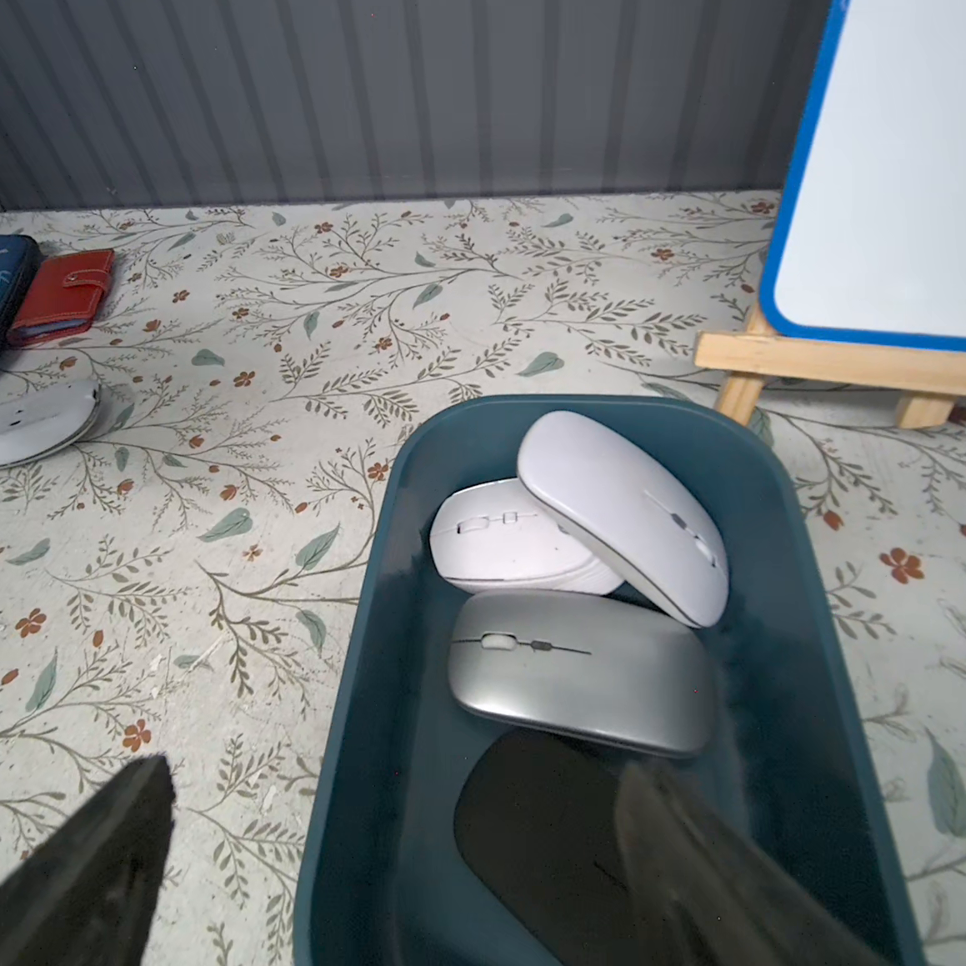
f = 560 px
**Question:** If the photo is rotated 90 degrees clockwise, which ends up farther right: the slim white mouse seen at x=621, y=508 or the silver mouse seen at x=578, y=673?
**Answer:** the slim white mouse

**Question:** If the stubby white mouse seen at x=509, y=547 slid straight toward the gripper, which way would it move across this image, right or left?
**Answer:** left

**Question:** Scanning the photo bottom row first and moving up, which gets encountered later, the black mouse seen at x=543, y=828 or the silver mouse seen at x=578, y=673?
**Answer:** the silver mouse

